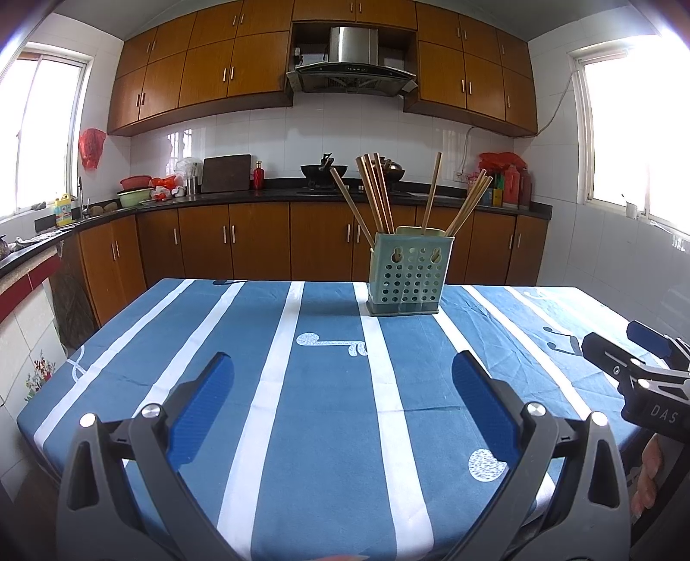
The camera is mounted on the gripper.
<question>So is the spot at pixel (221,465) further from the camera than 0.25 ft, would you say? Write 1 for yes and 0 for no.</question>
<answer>1</answer>
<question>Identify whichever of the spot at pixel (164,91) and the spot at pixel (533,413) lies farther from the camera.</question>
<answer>the spot at pixel (164,91)</answer>
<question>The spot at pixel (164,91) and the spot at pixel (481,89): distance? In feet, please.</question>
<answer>~7.8 ft</answer>
